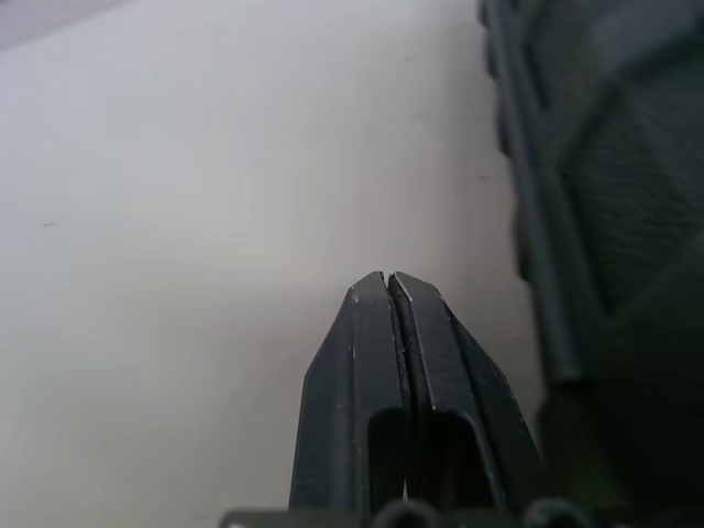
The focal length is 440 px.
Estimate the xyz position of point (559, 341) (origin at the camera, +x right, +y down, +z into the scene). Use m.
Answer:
(0.036, 0.013, 0.074)

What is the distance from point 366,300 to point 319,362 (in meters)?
0.014

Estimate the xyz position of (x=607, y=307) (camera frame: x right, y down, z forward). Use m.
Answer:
(0.042, 0.007, 0.071)

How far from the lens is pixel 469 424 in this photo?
2.28 inches

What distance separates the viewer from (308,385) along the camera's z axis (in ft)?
0.207

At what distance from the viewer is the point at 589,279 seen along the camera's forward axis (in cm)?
7.5

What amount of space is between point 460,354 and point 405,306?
13 millimetres

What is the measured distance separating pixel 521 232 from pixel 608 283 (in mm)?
21

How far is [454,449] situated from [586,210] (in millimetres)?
51

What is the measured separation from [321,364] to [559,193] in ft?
0.191

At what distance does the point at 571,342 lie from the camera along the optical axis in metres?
0.073

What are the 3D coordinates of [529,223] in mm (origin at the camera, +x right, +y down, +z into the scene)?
(36, -8, 87)

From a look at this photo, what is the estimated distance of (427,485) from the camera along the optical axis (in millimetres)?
64

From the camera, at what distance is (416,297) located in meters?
0.076

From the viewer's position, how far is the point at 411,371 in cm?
6.5

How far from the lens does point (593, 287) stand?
0.244 ft

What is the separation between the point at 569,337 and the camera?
0.242 feet
